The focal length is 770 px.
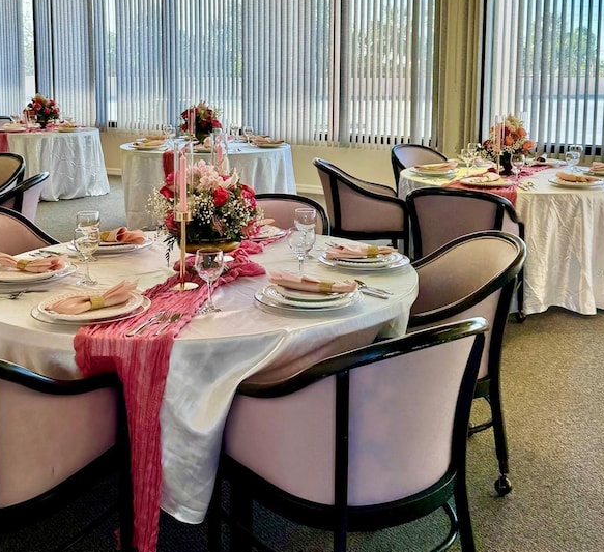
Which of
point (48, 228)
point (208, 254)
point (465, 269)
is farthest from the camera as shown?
point (48, 228)

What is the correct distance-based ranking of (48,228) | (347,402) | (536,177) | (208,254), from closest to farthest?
(347,402)
(208,254)
(536,177)
(48,228)

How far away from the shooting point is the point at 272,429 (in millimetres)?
1893

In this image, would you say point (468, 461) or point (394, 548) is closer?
point (394, 548)

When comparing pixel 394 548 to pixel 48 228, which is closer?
pixel 394 548

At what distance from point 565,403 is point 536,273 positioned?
1.30 metres

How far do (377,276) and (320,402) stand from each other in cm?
86

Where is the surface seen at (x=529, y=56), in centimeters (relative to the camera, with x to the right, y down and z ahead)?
(219, -211, 736)

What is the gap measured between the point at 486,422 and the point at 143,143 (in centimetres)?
444

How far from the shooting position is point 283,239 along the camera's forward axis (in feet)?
10.2

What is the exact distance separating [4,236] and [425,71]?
597cm

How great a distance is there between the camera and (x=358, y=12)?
8.45 metres

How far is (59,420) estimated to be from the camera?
187 centimetres

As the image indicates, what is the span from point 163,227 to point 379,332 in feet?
2.63

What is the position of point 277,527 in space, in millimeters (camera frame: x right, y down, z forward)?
(-81, 816, 2494)

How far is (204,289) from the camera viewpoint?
2.28 m

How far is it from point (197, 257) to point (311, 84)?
23.5ft

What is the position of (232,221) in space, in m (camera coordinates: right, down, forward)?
(-0.22, -0.17, 2.43)

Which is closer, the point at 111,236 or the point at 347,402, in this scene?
the point at 347,402

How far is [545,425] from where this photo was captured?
10.7 ft

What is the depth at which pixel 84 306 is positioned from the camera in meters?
2.07

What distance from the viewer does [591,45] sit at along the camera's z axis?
6992 mm

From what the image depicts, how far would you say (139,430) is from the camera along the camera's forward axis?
2007 mm
